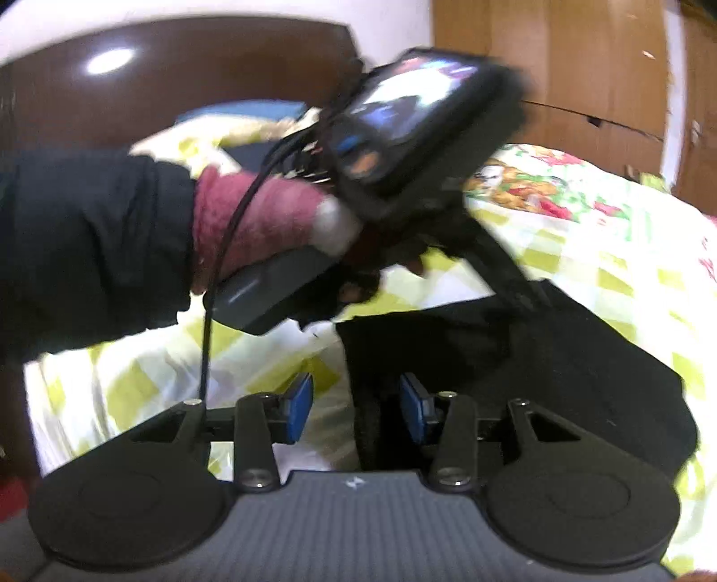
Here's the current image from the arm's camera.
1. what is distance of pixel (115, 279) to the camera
approximately 12.2 centimeters
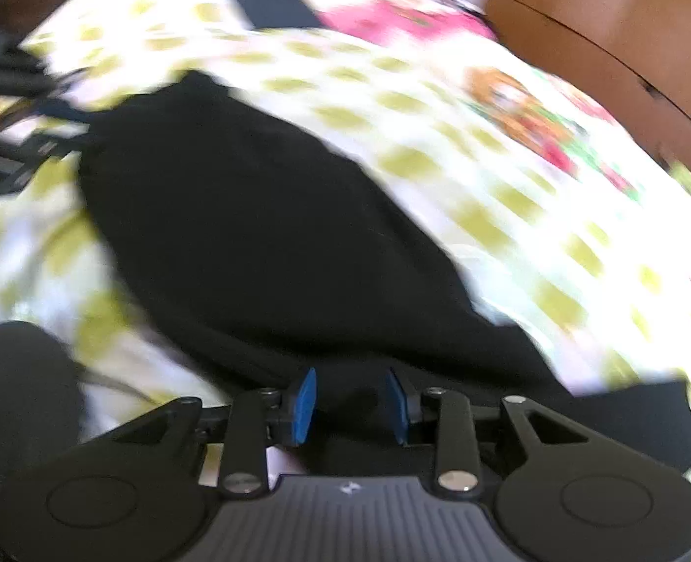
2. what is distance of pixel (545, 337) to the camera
approximately 27.7 centimeters
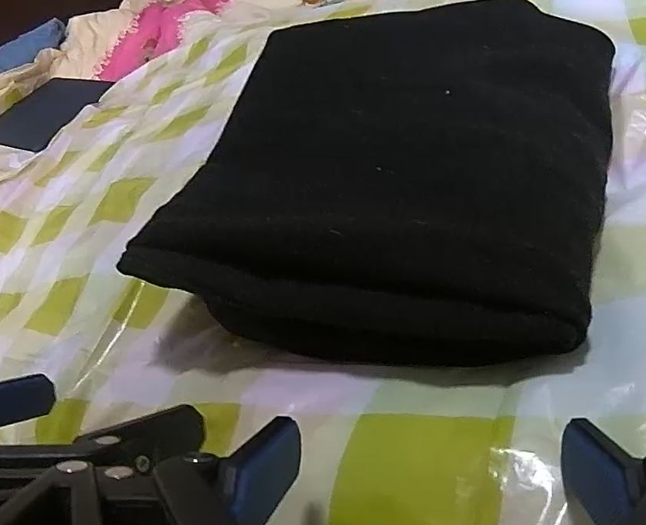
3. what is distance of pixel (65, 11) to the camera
approximately 120.1 centimeters
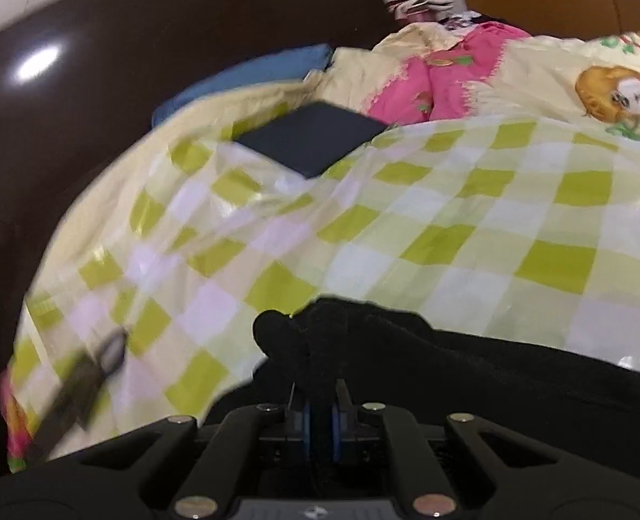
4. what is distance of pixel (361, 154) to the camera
approximately 53.8 centimeters
